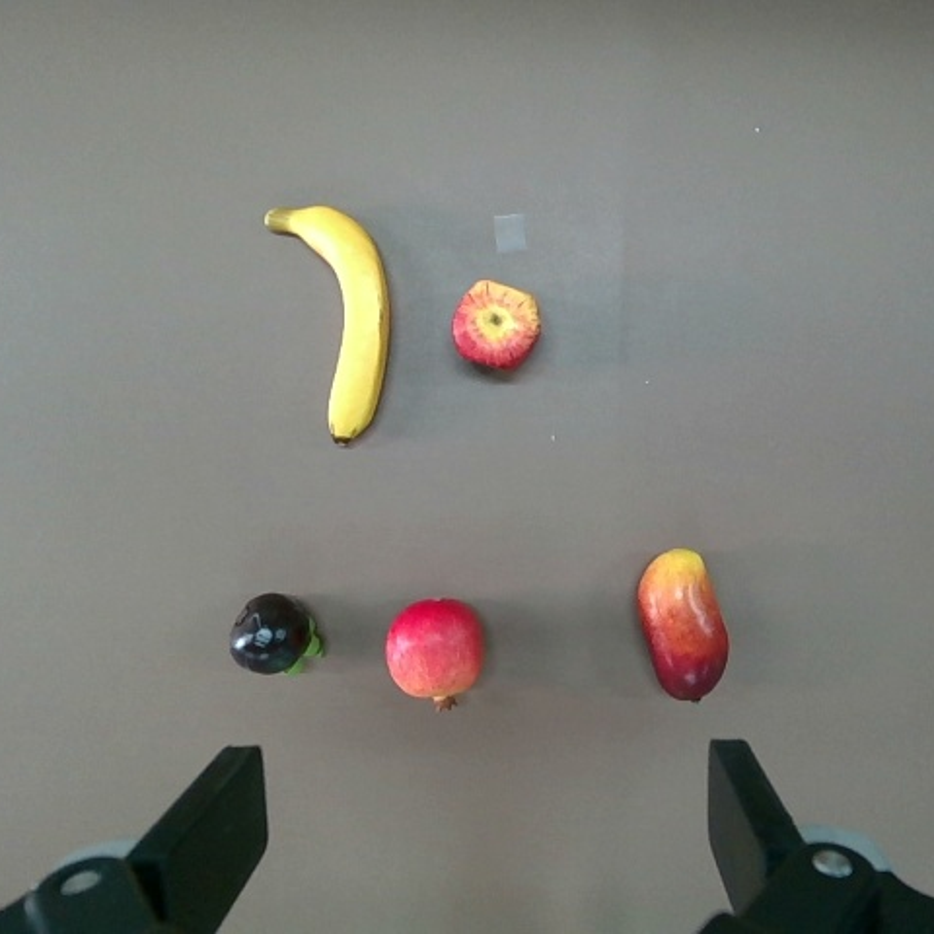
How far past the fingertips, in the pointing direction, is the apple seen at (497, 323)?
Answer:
403 millimeters along the approach axis.
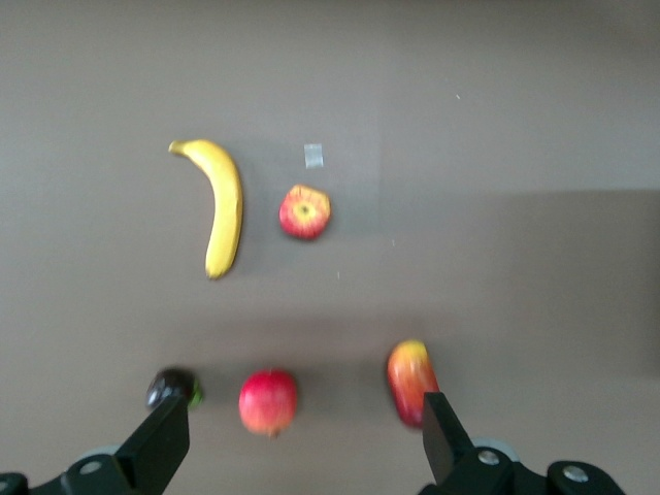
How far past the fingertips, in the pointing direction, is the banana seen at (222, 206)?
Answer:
365 millimeters along the approach axis.
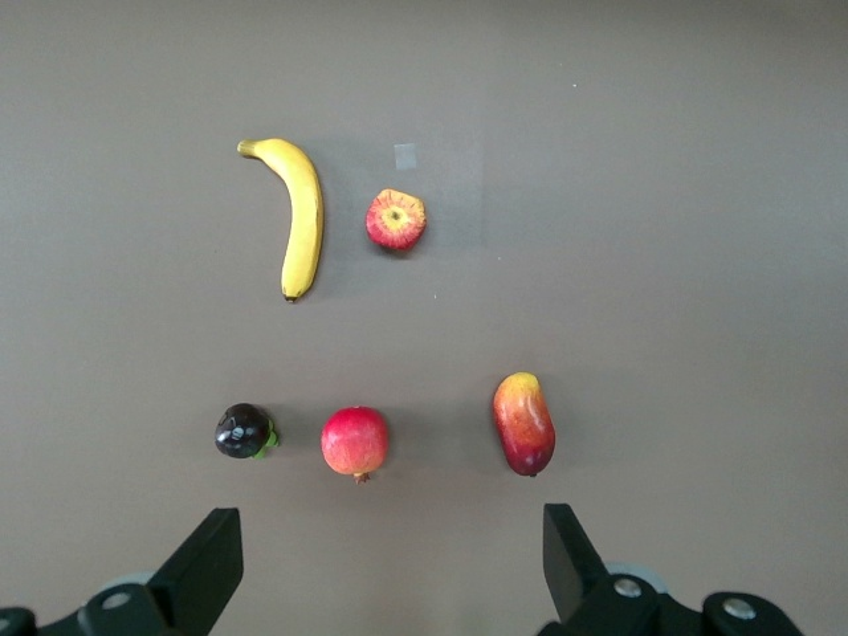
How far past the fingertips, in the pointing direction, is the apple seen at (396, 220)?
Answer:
400 millimeters along the approach axis.
